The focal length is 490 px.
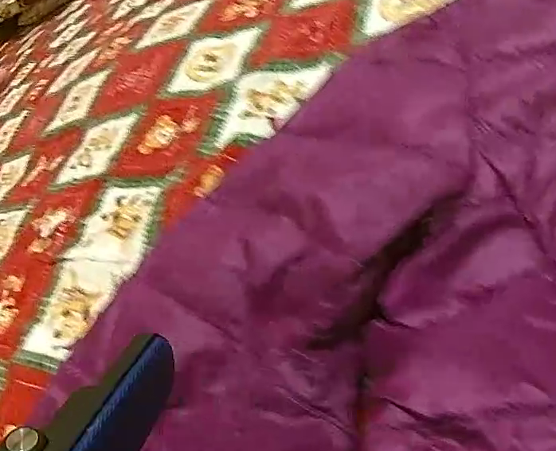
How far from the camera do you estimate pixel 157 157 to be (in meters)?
0.368

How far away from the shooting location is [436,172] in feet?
0.614

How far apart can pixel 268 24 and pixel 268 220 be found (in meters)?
0.278

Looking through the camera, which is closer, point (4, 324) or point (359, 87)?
point (359, 87)

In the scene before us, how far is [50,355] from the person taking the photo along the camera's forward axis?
278 mm

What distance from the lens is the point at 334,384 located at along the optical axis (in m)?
0.168

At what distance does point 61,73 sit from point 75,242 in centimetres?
42.1

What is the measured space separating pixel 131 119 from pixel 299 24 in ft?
0.567

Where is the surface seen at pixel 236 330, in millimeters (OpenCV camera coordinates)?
(-18, 43, 199)

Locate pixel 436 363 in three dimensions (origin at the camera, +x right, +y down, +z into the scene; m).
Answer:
(0.046, 0.042, 0.139)

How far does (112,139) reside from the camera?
426 mm

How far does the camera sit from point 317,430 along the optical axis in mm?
162

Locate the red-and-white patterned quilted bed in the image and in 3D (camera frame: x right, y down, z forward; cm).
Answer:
[241,20], at (-4.2, -20.3, 46.2)

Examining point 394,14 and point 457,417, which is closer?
point 457,417

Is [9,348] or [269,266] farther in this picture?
[9,348]

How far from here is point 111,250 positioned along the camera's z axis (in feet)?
1.044

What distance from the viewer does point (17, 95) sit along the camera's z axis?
28.01 inches

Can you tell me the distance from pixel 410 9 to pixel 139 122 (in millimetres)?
249
